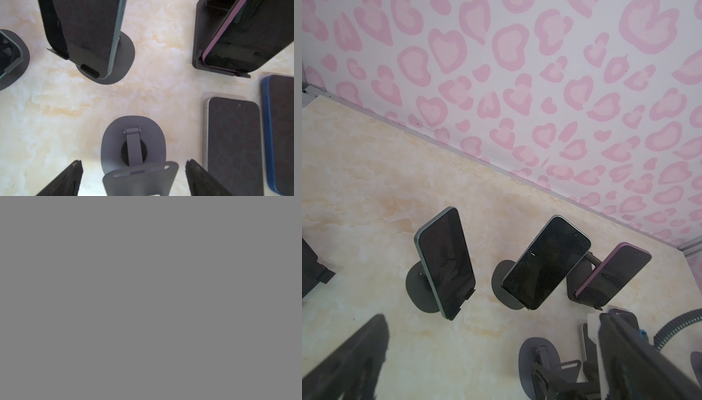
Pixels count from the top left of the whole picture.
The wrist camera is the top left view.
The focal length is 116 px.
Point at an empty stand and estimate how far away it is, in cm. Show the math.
Position in the image: (132, 135)
Edges: (101, 159), (165, 159)
Size in pixels = 165 - 101 = 64 px
Real size ≈ 8.1 cm
Distance from the camera = focal length · real size / size in pixels = 116 · 8.1 / 64 = 14.7 cm
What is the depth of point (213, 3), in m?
0.180
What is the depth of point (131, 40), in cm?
17.5
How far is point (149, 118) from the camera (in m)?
0.156
